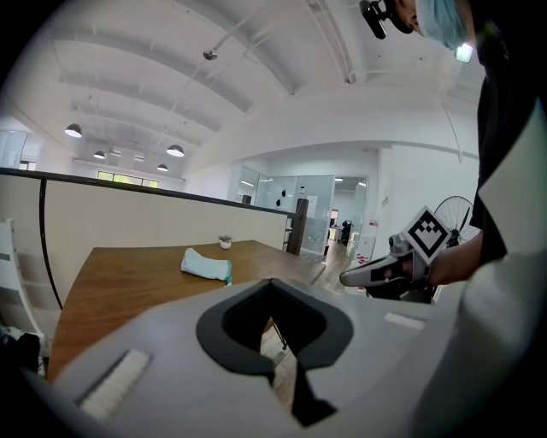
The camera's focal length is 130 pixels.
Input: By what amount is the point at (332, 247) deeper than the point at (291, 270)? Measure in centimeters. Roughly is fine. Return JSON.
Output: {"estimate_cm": 334}
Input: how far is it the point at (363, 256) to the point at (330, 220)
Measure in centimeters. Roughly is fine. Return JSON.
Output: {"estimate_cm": 146}
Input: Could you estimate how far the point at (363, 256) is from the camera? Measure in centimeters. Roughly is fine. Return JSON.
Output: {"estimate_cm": 214}
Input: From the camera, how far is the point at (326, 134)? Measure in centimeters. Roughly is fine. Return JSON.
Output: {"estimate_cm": 177}
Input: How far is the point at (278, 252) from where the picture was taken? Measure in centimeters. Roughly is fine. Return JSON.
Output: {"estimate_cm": 82}
